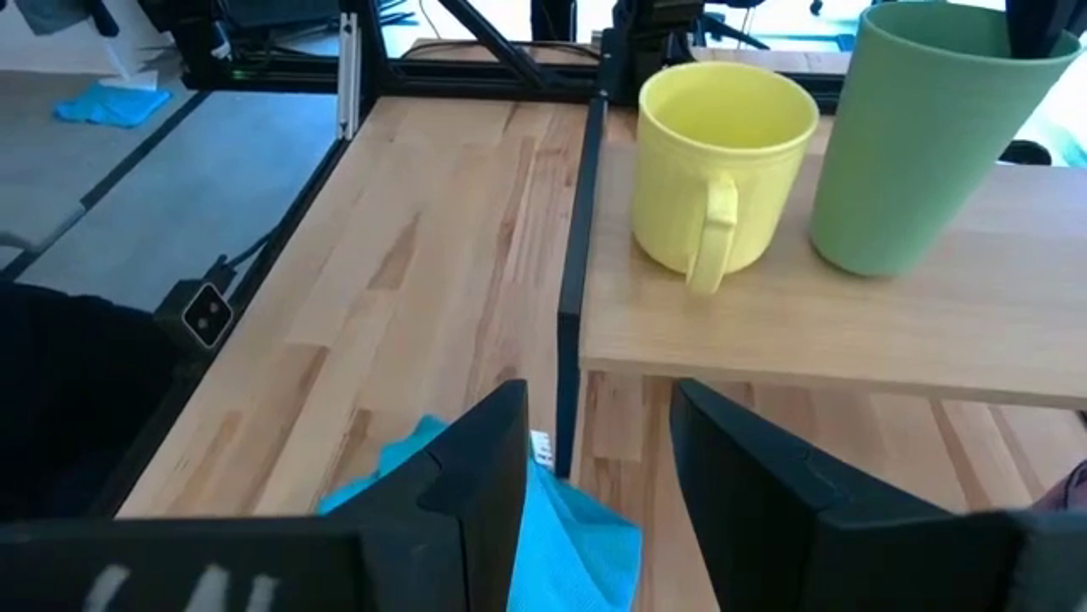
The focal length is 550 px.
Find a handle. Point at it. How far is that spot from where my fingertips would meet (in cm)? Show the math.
Where the fingertips would meet: pixel (609, 402), depth ≈ 10.9 cm
Handle: pixel (707, 264), depth ≈ 25.7 cm
Forward = object depth − fingertip depth = 25.7 − 10.9 = 14.8 cm
Right of the fingertips ≈ 6.0 cm
Down from the fingertips ≈ -3.9 cm
Total distance = √(forward² + right² + down²) = √(14.8² + 6.0² + (-3.9)²) = 16.4 cm
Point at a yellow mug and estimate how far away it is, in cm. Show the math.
Pixel: (726, 116)
Opposite edges: (666, 263), (746, 65)
Apparent size = √((746 − 666)² + (263 − 65)²) = 214 px
Real size ≈ 11.3 cm
Depth = focal length × real size / apparent size = 550 × 11.3 / 214 = 29.0 cm
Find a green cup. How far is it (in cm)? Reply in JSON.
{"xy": [941, 96], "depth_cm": 23.1}
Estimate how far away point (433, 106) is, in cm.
73.2
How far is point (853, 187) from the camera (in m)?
0.28
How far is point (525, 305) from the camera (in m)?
0.50
